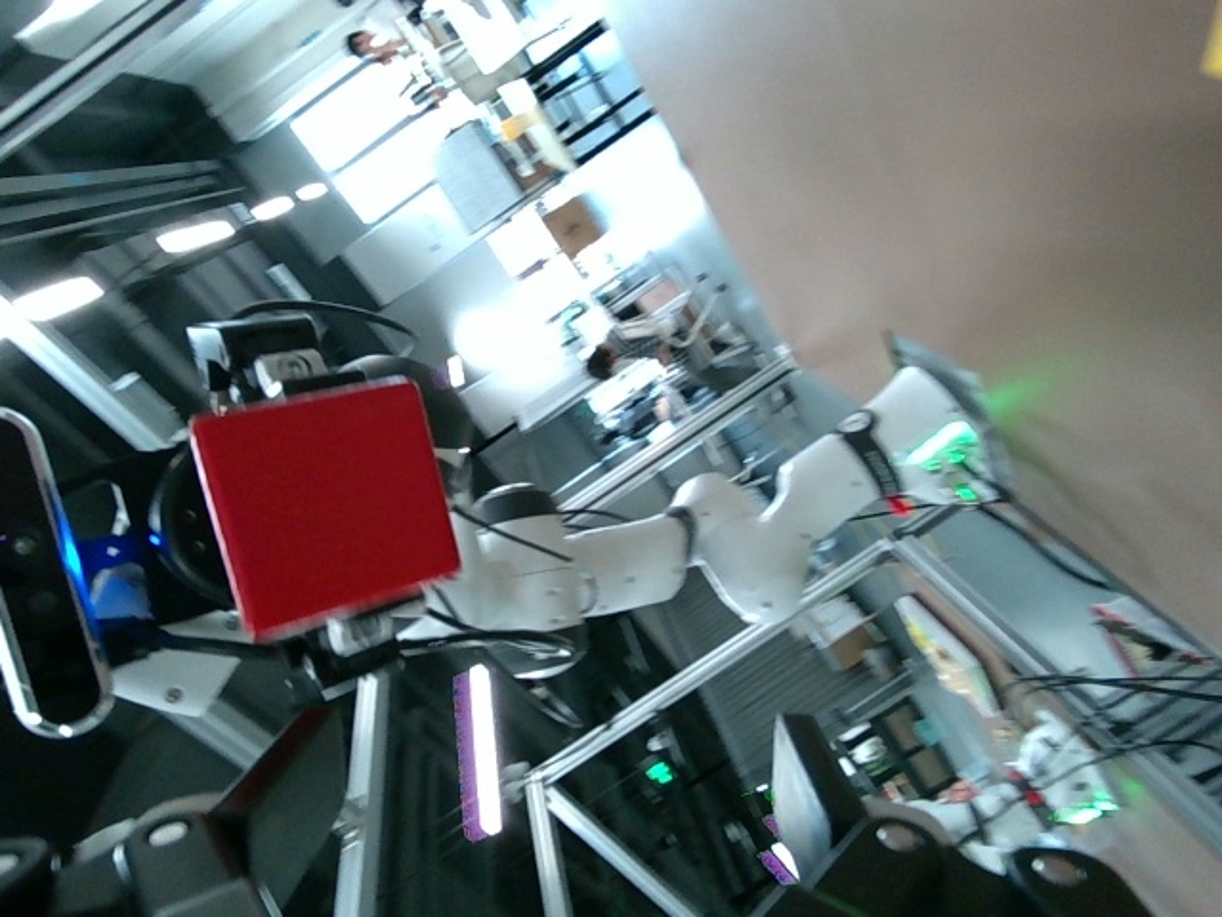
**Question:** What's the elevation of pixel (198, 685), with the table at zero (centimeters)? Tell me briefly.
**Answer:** Measured up from the table, pixel (198, 685) is at 57.8 centimetres.

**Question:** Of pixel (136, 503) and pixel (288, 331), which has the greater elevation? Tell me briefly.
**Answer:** Of pixel (136, 503) and pixel (288, 331), pixel (136, 503) is higher.

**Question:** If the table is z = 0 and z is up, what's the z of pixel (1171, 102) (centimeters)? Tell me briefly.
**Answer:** Measured up from the table, pixel (1171, 102) is at 0.0 centimetres.

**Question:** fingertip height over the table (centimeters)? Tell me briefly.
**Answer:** The fingertips are 41.3 centimetres off the table.

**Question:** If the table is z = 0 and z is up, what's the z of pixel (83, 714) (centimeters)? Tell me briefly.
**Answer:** Measured up from the table, pixel (83, 714) is at 57.6 centimetres.

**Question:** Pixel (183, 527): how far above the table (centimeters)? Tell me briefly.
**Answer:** Measured up from the table, pixel (183, 527) is at 52.5 centimetres.

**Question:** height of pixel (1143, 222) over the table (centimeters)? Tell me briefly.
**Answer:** Measured up from the table, pixel (1143, 222) is at 0.0 centimetres.

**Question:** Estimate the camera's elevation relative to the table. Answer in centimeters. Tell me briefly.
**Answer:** The camera is 36.1 centimetres above the table.

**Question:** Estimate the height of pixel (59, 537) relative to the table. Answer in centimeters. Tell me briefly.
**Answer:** Pixel (59, 537) is 54.5 centimetres above the table.

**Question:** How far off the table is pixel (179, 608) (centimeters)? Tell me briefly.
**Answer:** Pixel (179, 608) is 54.9 centimetres above the table.

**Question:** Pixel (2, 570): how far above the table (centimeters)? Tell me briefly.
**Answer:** Measured up from the table, pixel (2, 570) is at 55.9 centimetres.

